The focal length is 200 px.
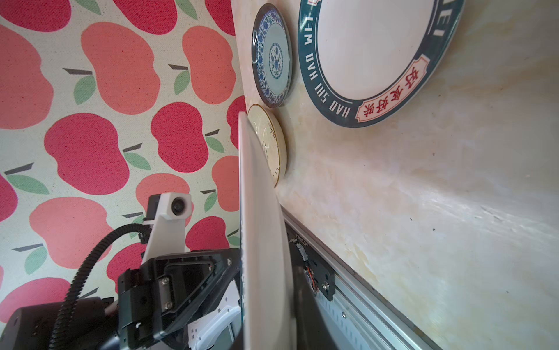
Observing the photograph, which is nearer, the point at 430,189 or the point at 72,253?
the point at 430,189

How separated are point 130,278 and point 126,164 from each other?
16.72 inches

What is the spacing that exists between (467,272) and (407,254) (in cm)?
5.1

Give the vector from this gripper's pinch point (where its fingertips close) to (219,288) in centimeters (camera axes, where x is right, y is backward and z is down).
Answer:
(-6.7, -11.7, 7.2)

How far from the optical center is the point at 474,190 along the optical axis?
147 millimetres

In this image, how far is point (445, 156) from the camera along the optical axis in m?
0.159

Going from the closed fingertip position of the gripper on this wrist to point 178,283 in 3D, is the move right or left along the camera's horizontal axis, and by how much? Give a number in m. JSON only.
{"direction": "left", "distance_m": 0.103}

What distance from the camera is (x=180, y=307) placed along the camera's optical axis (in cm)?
18.4

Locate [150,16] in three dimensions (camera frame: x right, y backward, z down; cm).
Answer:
(-31.9, -47.3, -34.0)

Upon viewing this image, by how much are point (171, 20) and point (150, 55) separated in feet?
0.333

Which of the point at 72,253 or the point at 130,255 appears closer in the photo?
the point at 72,253

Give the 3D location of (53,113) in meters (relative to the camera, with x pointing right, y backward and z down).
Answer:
(-0.501, -0.428, -0.109)

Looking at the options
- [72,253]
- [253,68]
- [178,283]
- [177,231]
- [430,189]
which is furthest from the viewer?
[72,253]

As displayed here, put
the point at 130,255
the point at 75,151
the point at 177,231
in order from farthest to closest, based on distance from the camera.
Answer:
the point at 130,255, the point at 75,151, the point at 177,231

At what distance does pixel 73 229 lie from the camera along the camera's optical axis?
48.7 centimetres

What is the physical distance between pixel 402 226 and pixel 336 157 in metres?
0.110

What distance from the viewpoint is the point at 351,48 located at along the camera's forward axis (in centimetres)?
21.3

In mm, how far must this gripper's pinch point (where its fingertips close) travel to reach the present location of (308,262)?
347

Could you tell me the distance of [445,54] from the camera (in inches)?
5.68

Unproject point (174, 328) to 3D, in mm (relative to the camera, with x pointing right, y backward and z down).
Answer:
(-99, -180, 139)

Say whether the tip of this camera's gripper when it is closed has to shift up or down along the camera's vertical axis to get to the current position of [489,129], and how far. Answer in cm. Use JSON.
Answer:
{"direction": "up", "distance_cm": 7.4}

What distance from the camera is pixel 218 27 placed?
0.546 meters

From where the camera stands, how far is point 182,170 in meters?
0.579

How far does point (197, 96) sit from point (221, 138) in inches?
5.04

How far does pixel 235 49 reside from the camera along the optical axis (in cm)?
57.9

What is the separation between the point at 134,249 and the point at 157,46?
0.524 m
